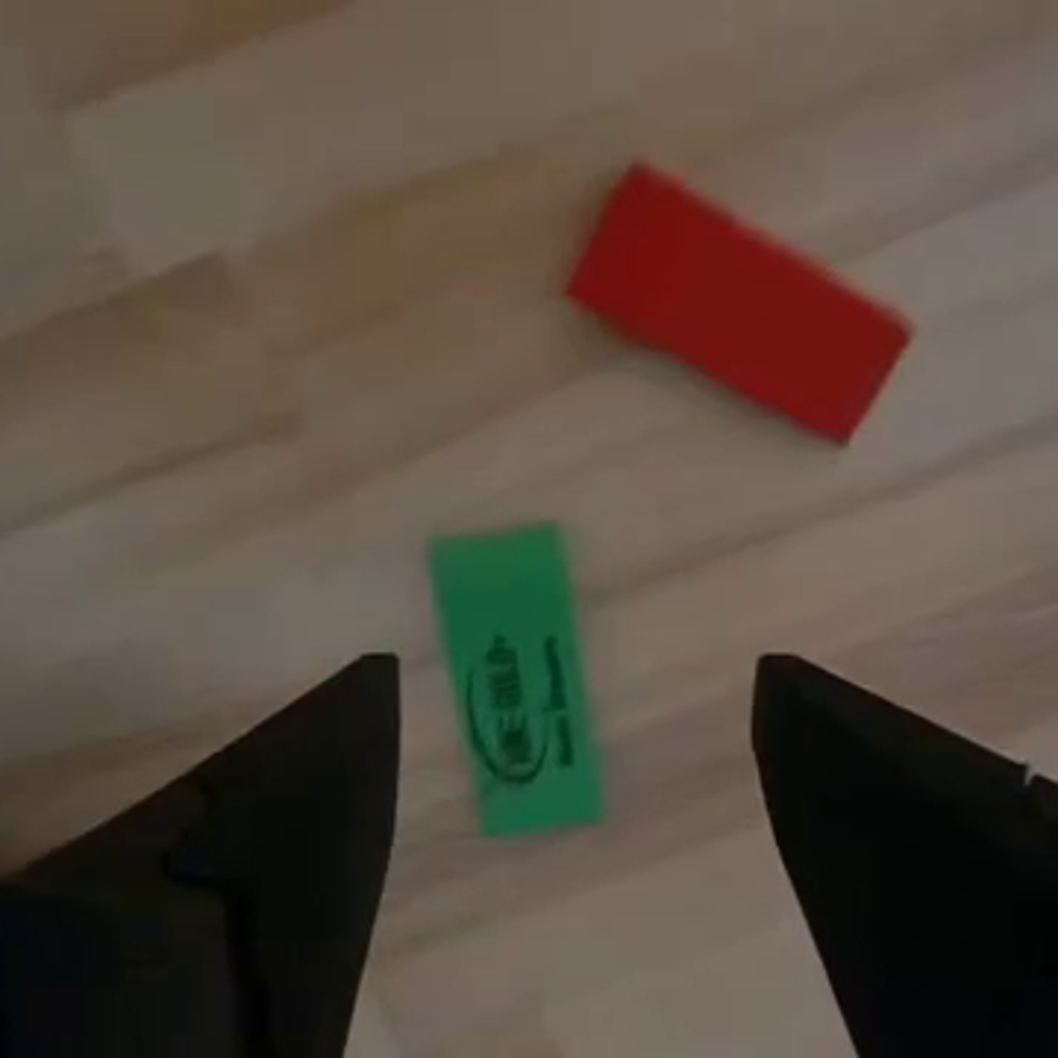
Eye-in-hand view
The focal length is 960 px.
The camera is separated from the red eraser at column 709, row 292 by 13.2 cm.
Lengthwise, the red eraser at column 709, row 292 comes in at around 4.8 cm.
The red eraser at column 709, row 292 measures 1.9 cm across.
